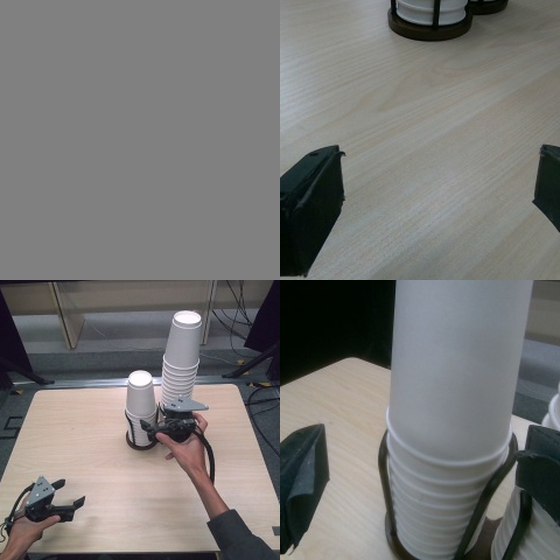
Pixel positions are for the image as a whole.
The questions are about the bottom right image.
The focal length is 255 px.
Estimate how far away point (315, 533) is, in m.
0.276
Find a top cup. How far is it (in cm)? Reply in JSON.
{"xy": [458, 368], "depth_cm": 12.4}
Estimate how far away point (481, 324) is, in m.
0.113
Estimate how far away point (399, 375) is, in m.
0.145
